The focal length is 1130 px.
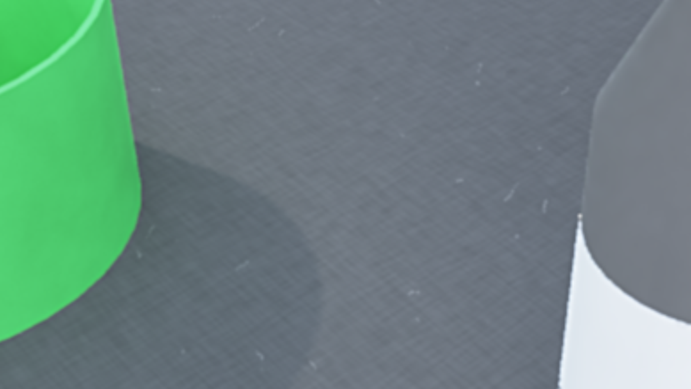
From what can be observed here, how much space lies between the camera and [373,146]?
589mm

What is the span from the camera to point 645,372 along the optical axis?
0.953 ft

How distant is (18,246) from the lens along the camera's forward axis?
470 millimetres

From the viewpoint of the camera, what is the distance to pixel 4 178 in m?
0.449

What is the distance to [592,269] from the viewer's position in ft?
0.964
